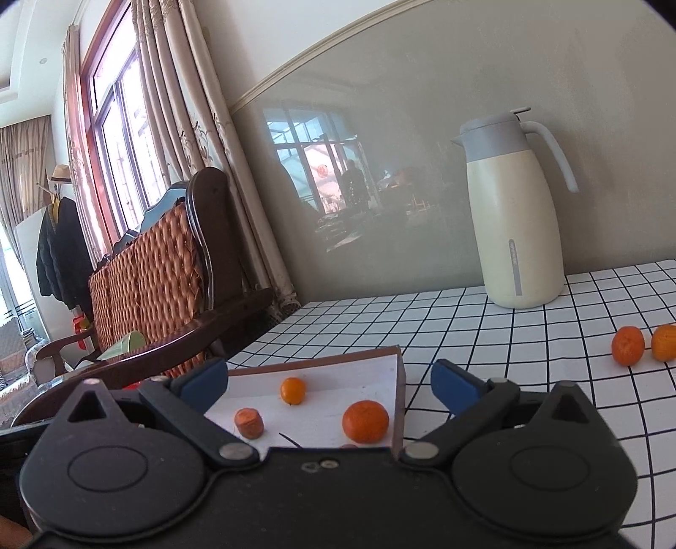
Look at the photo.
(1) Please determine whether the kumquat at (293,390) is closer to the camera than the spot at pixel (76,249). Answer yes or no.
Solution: Yes.
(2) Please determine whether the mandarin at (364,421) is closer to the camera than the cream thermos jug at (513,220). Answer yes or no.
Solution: Yes.
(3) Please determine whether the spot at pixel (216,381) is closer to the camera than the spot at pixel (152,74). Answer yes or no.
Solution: Yes.
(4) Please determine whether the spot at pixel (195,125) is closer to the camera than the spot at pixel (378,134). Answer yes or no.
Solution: No.
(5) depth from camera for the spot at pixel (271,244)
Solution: 76.4 cm.
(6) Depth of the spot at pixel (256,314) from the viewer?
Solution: 75.1 cm.
